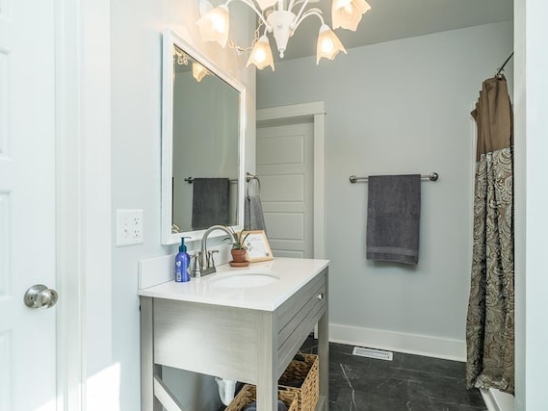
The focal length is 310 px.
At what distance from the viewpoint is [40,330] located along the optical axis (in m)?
0.86

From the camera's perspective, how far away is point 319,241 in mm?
2707

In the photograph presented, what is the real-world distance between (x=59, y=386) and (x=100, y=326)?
19 cm

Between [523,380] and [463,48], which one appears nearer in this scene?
[523,380]

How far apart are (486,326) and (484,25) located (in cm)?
214

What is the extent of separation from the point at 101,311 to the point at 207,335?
339 mm

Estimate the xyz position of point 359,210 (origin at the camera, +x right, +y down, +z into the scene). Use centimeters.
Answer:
(74, 4, 262)

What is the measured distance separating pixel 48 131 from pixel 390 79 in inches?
96.5

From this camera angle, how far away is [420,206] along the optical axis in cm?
242

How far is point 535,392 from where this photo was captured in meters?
1.12

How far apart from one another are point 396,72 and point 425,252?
4.87 ft

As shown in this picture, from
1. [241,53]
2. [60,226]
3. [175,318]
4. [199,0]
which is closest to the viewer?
[60,226]

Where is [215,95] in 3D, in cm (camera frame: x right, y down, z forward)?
(-31, -58, 161)

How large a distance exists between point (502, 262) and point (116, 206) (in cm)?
200

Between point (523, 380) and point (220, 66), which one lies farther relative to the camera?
point (220, 66)

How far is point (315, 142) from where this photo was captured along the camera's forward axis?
2.72 meters

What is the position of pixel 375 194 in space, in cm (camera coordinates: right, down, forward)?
(83, -9, 251)

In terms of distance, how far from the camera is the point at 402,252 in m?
2.42

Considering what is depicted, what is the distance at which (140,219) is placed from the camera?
1.12 m

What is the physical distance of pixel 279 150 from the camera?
2938mm

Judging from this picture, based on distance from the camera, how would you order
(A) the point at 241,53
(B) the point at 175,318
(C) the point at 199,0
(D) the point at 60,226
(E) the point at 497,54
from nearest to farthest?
(D) the point at 60,226 < (B) the point at 175,318 < (C) the point at 199,0 < (A) the point at 241,53 < (E) the point at 497,54

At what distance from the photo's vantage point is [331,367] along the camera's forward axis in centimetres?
223

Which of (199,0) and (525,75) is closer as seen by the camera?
(525,75)
